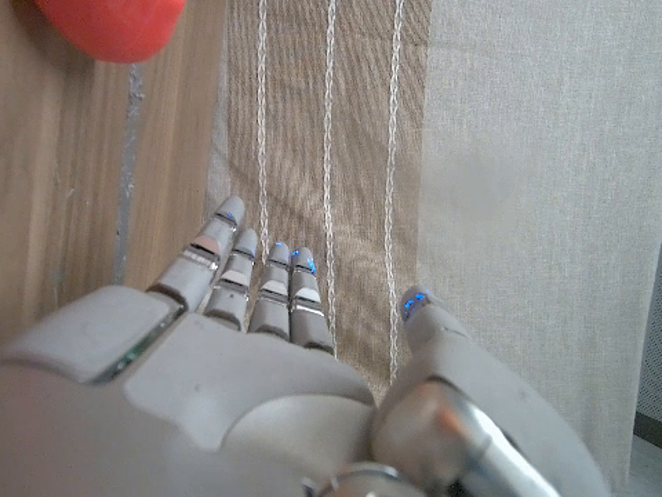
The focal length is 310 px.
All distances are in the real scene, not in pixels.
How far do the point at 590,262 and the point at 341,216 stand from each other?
47.3 cm

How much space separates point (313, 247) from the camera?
51.6cm

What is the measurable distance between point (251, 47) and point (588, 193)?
627 mm

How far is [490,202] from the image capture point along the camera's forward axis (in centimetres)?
57.6

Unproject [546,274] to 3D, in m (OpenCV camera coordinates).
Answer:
(0.389, 0.044, 0.609)

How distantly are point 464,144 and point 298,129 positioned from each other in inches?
11.11

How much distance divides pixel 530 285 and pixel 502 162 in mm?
213

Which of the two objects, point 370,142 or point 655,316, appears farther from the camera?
point 655,316

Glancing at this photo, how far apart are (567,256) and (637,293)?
157 mm

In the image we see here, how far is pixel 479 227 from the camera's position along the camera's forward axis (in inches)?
22.71

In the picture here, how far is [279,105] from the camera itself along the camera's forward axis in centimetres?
49.5

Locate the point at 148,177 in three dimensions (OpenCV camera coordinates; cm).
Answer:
(-15.7, -5.6, 25.1)

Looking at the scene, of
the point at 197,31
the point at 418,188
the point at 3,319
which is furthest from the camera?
the point at 418,188

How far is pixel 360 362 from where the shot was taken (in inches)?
21.99

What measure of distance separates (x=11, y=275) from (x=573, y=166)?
0.751 metres

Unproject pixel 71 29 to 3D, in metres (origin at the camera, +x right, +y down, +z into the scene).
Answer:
(-0.110, -0.085, 0.122)

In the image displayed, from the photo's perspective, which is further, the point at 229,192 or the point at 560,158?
the point at 560,158

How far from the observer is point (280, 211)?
50.3cm

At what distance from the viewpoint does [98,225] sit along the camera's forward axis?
0.183 m

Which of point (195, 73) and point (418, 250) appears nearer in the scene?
point (195, 73)

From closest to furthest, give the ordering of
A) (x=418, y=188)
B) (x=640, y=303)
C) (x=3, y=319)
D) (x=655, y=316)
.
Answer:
(x=3, y=319) → (x=418, y=188) → (x=640, y=303) → (x=655, y=316)

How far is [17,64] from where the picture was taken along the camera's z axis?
0.114m

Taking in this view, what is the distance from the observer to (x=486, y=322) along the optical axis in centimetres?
59.6
